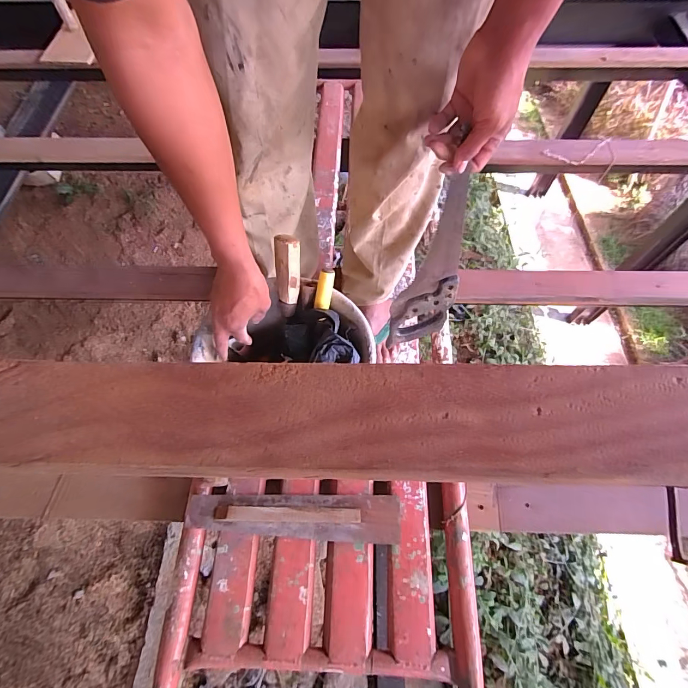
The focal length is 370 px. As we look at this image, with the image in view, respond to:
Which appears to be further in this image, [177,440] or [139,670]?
[139,670]

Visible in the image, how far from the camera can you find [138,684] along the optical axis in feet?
4.427

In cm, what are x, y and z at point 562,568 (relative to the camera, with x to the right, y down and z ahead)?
(101.7, 104.5, 173.8)

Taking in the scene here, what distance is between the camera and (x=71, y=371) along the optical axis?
15.1 cm

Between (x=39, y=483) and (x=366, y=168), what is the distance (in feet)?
2.793

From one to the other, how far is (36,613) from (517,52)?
2.204 meters

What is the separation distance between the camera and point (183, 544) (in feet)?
2.120

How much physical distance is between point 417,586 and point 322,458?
625 mm

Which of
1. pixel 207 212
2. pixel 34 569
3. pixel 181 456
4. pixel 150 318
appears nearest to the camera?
pixel 181 456

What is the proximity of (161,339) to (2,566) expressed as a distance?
3.702ft

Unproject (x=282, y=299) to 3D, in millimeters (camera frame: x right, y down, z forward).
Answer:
(-104, -75, 626)

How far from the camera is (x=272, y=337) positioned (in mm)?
723

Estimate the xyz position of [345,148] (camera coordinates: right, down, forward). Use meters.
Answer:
(0.006, -0.602, 1.149)

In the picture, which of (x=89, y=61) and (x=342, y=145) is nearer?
(x=342, y=145)

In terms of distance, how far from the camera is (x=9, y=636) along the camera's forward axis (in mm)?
1429

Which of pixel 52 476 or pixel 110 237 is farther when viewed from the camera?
pixel 110 237

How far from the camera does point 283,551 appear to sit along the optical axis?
0.647 m

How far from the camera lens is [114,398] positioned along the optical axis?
0.480 ft

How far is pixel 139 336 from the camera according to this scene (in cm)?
201.2

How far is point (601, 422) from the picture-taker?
13.3 centimetres

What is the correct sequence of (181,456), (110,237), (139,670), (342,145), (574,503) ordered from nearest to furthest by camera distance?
1. (181,456)
2. (574,503)
3. (342,145)
4. (139,670)
5. (110,237)

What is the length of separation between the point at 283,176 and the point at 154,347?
1699mm

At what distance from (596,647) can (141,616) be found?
6.257 ft
